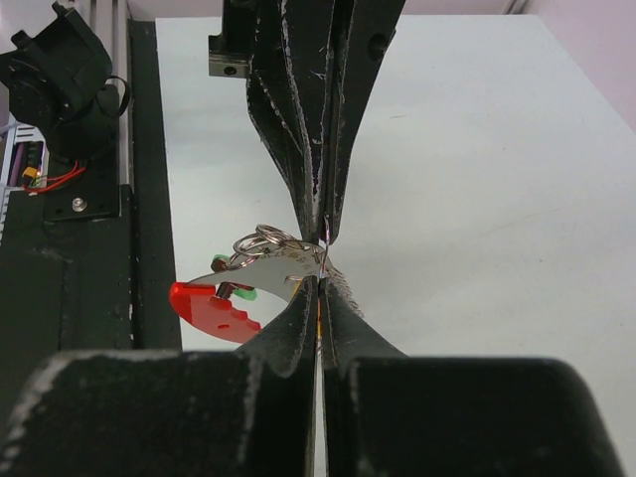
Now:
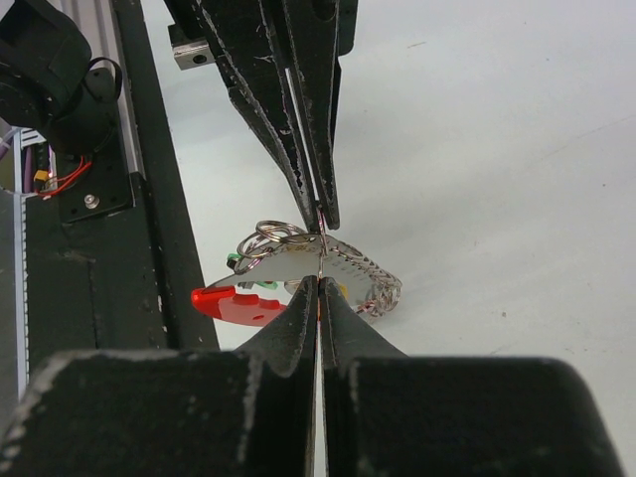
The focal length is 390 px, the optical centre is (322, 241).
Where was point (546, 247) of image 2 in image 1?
[489, 307]
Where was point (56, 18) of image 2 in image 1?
[88, 37]
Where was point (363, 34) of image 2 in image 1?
hidden
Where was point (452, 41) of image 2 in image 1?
[428, 119]
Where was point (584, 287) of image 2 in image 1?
[518, 346]
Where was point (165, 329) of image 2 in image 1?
[132, 337]
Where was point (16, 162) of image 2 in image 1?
[6, 155]
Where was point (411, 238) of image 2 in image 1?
[374, 283]
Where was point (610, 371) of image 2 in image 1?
hidden
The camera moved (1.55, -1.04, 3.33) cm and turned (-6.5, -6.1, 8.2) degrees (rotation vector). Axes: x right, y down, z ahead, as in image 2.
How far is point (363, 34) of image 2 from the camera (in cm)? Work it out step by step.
Same point in image 1: hidden, so can't triangulate
Estimated depth ≈ 48.4 cm
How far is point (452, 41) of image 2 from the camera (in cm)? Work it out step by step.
Same point in image 1: (428, 119)
Lens distortion: small
Without the rotation = (428, 119) rotated by (6.5, 6.1, -8.2) degrees = (457, 45)
Shift in x = 457 - 452 = 5 px, too small to triangulate
Estimated depth ≈ 47.6 cm
